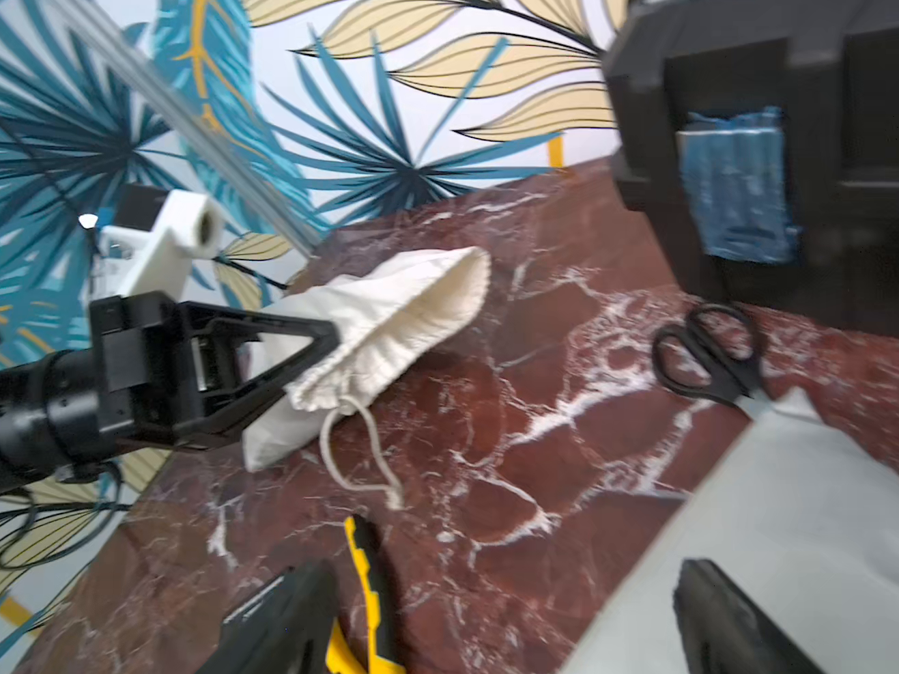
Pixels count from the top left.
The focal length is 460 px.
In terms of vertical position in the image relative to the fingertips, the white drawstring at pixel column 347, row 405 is further up.
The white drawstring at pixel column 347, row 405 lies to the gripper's left.
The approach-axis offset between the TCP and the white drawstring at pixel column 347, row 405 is 0.17 m.
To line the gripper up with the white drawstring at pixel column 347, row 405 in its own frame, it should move 0.10 m to the left and 0.08 m down.
